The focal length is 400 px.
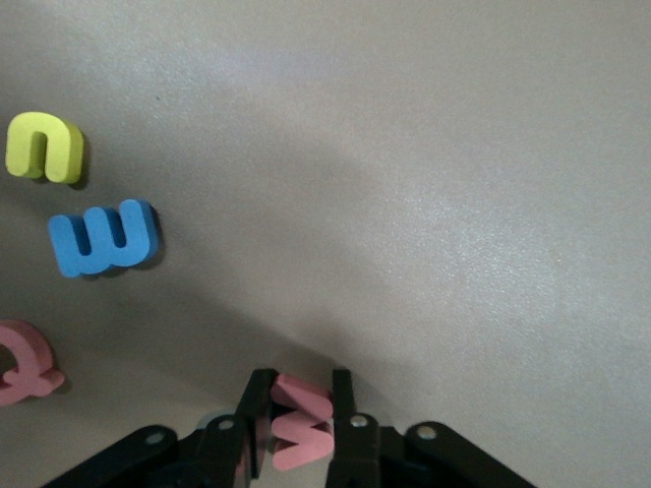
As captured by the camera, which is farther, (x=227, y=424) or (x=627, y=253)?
(x=627, y=253)

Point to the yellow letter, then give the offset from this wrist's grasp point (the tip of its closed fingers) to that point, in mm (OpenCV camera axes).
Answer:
(46,148), offset (-97, -97, -15)

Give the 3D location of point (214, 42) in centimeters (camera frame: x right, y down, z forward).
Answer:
(-4.2, -7.6, 14.6)

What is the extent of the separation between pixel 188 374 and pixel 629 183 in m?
0.19

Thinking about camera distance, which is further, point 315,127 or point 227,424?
point 315,127

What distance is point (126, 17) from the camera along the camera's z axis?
0.15 meters

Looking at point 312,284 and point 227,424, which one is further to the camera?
point 312,284

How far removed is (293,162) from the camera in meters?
0.15

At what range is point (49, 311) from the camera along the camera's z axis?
0.15 metres

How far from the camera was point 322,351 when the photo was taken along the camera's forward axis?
155mm

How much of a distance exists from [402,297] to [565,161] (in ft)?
0.26

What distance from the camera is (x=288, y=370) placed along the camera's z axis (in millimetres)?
156

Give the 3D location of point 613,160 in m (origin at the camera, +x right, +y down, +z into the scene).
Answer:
(0.108, -0.032, 0.148)

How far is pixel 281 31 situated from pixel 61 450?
18.9 cm

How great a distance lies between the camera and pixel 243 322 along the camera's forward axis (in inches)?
6.09

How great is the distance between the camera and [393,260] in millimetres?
152

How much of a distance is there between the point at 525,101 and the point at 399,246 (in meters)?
0.07

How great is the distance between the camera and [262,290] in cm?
15.3
